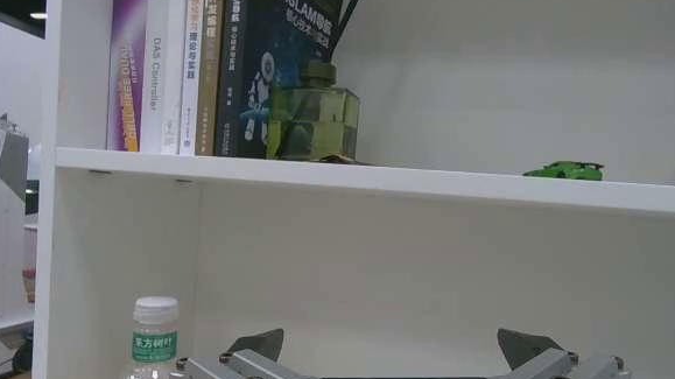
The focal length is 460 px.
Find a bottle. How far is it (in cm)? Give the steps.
Location: (313, 126)
Endpoints: (270, 109), (358, 112)
Size in pixels = √((358 - 270)² + (112 - 109)²) = 88 px
Actual size ≈ 9.5 cm
Distance from the camera = focal length · actual size / size in pixels = 460 · 9.5 / 88 = 49.7 cm
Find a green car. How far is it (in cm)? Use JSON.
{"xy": [571, 170], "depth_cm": 39.9}
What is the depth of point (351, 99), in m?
0.484
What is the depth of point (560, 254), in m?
0.548
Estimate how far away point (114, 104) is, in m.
0.483
